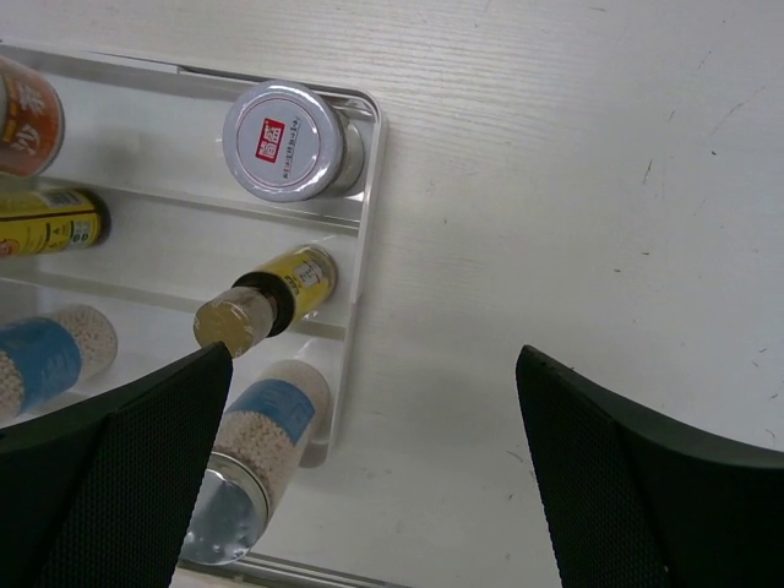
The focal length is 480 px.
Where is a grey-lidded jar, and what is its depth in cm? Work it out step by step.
Position in the image: (292, 147)
Opposite edges: (293, 82), (293, 201)
Span in the image = 201 - 82 = 119 px
Actual span ~ 6.0 cm
Distance from the camera = focal length * actual span / span in the image = 480 * 6.0 / 119 = 24.2 cm
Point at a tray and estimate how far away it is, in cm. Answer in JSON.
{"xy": [142, 119], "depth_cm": 34.5}
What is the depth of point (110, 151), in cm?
35.2
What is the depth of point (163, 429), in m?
0.106
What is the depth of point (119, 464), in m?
0.089
